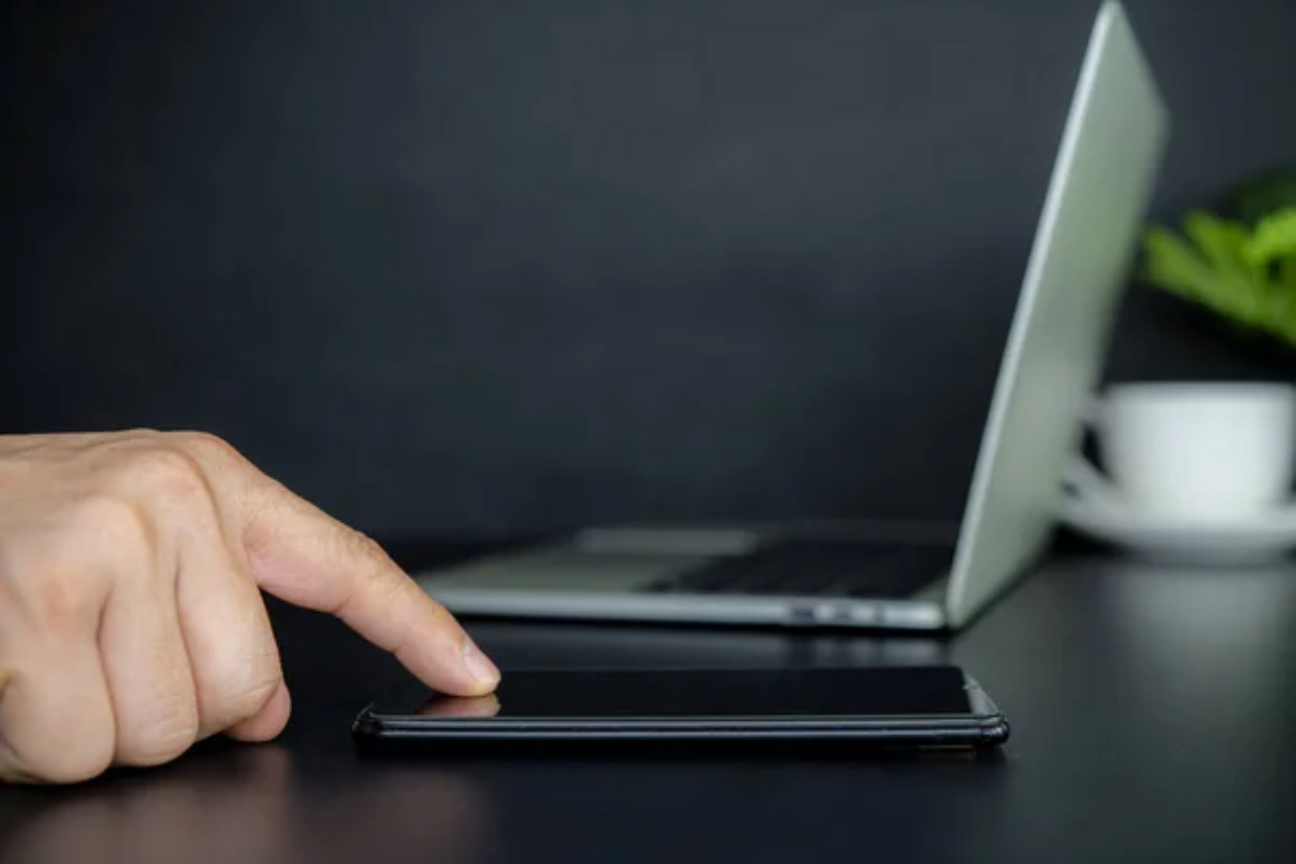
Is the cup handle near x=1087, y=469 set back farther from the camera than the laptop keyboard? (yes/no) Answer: yes
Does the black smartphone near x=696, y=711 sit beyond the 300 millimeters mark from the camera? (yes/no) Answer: yes
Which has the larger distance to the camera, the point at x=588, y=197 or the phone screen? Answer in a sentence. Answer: It would be the point at x=588, y=197.
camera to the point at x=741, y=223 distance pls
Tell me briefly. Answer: Estimated at 1189 millimeters.
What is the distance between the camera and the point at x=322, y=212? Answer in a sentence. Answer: That's 1219 millimeters.
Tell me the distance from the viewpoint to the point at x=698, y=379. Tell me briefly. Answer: 1193 millimeters or so.
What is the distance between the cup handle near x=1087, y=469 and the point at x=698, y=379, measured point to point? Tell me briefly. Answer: Close to 225 millimeters.
